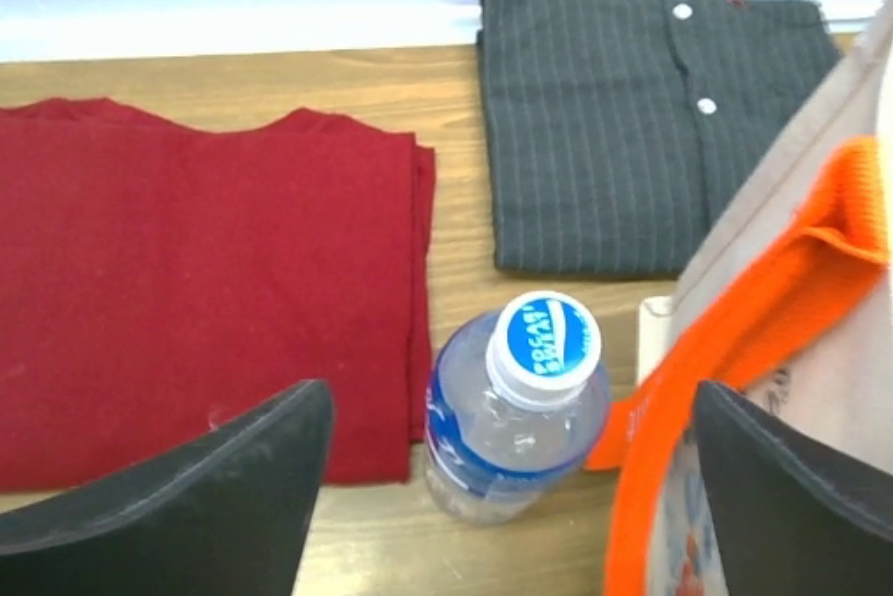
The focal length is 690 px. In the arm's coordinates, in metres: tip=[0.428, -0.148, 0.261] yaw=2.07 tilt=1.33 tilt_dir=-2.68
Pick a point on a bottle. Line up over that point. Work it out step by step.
Bottle: at (518, 399)
Spot straight below the gripper: (471, 494)
Gap right in the image ≈ 0.008 m
Gap up in the image ≈ 0.016 m
Image right, in the arm's axes = (cos(yaw), sin(yaw)) = (cos(2.07), sin(2.07)) = (-0.479, 0.878)
Image up, in the arm's axes = (-sin(yaw), cos(yaw)) = (-0.878, -0.479)
Move = gap right · image right + gap up · image up = 0.008 · (-0.479, 0.878) + 0.016 · (-0.878, -0.479) = (-0.018, -0.001) m
Target = tip + move = (0.428, -0.148) + (-0.018, -0.001) = (0.410, -0.149) m
Distance to move = √((-0.018)² + (-0.001)²) = 0.018 m
Lined up already (within 0.02 m)? 0.018 < 0.02, so yes
